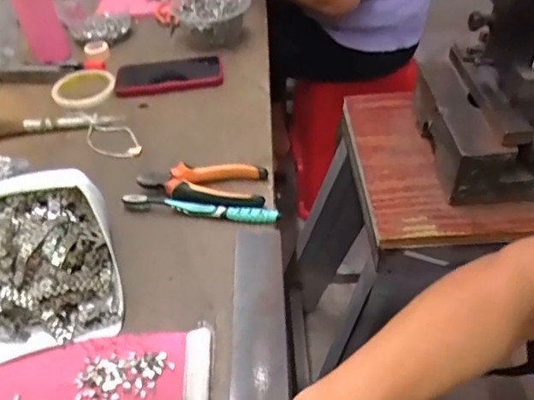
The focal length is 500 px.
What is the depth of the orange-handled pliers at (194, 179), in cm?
59.3
